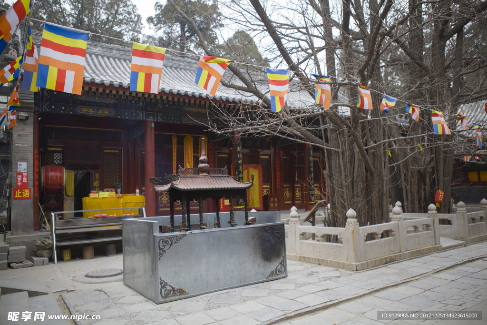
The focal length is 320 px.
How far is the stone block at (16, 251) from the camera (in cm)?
689.5
